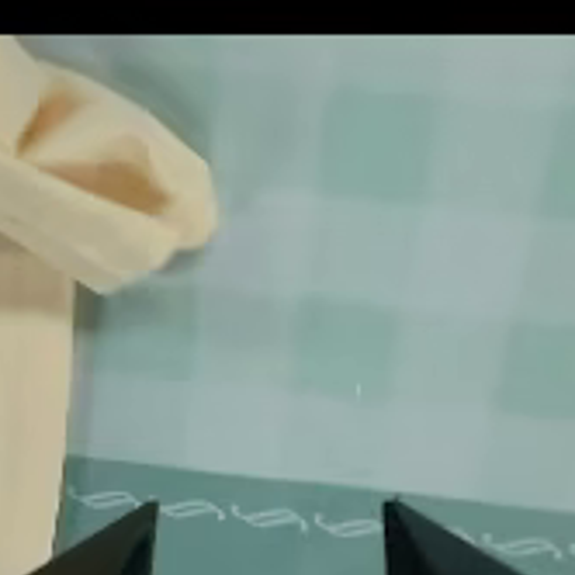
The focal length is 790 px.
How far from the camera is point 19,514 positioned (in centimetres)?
35.3

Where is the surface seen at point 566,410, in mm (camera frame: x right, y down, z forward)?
(117, 52, 333)

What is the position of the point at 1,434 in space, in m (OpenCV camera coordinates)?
(-0.127, 0.065, 0.345)

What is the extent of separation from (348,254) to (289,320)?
36 millimetres

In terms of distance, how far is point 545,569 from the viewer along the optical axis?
0.351 metres

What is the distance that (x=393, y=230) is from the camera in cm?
31.9

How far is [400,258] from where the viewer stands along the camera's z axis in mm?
321

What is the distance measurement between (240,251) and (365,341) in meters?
0.063

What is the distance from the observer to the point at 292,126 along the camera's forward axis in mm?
312

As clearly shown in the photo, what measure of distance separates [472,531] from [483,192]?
0.490ft

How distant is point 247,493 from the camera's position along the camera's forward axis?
0.348m

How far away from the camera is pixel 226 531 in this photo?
353mm

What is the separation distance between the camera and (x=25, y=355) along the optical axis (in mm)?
337

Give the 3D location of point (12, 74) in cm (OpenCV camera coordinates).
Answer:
(-10.4, -8.0, 30.7)

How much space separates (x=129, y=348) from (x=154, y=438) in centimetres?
4.2

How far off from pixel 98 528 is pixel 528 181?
0.780 feet

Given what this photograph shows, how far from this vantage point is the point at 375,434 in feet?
1.113

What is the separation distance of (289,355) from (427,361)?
0.058 meters
